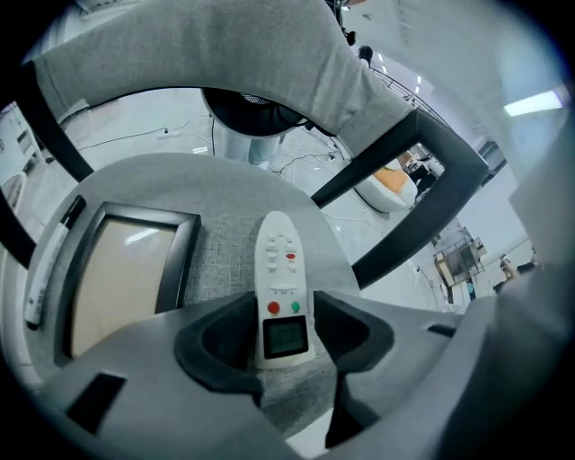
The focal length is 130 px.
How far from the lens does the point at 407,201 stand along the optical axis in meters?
1.255

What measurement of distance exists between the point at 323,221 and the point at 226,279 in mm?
155

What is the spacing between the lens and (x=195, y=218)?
10.8 centimetres

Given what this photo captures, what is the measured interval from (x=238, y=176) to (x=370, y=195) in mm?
1436

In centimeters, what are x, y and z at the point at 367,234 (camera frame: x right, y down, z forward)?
(68.6, 6.1, 103.1)

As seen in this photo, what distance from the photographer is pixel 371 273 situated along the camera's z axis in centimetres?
15.2

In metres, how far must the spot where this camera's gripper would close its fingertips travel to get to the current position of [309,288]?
0.029

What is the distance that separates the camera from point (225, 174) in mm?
175

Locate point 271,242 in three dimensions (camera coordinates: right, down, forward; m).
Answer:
(-0.011, 0.012, 0.108)

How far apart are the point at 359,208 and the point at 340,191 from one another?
113.9 cm

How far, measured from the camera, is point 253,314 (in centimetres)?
8.3

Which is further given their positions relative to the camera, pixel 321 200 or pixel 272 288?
pixel 321 200

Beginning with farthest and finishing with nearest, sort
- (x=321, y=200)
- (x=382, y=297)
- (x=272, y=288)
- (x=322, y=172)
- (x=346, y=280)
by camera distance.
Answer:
(x=322, y=172), (x=382, y=297), (x=321, y=200), (x=346, y=280), (x=272, y=288)

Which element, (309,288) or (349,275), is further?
(349,275)

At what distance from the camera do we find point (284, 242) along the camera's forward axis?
0.361 ft

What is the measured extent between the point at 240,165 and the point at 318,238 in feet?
0.536

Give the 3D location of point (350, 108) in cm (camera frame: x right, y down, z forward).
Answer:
(9.5, -17.4, 14.9)

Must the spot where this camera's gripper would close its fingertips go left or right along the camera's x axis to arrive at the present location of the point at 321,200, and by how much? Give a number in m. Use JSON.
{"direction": "right", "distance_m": 0.059}

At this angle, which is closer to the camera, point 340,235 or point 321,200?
point 321,200

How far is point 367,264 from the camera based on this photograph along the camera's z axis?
157mm

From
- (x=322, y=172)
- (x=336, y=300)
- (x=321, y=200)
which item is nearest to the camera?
(x=336, y=300)

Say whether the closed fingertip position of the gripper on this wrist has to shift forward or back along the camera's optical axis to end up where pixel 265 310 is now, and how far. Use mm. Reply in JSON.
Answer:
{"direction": "back", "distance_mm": 26}

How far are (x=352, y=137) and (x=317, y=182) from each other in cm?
99.3

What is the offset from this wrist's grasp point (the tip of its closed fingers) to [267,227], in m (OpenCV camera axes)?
(-0.024, -0.053, 0.003)

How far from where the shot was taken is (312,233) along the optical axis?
0.177m

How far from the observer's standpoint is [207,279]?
9.9 centimetres

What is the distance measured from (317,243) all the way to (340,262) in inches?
1.58
